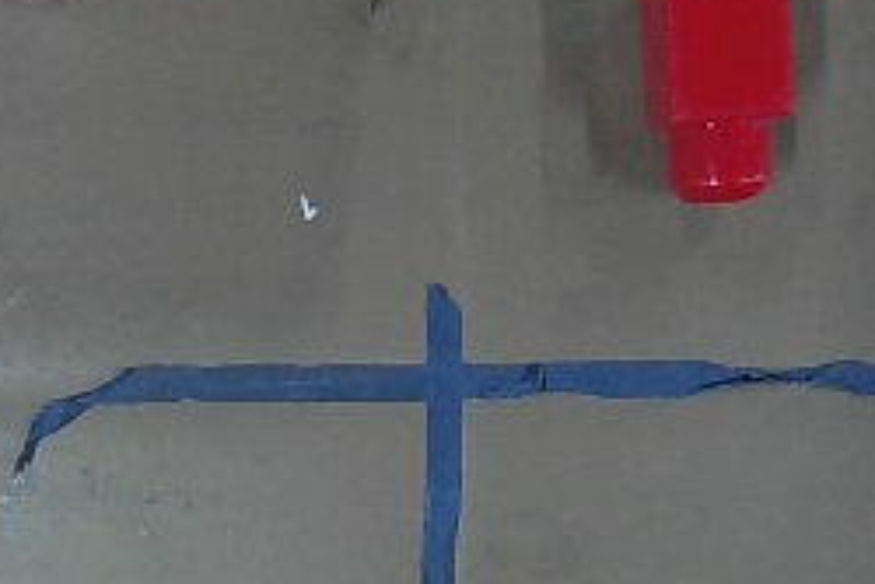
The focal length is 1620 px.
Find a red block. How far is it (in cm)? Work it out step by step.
Position in the image: (715, 22)
Endpoints: (649, 87), (792, 79)
Size in the image = √((792 - 649)² + (87 - 79)²) = 143 px
Actual size ≈ 3.6 cm
Depth = focal length × actual size / size in the image = 1620 × 3.6 / 143 = 40.8 cm
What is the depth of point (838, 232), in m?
0.444
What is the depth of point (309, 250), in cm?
44.0
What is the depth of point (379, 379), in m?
0.446
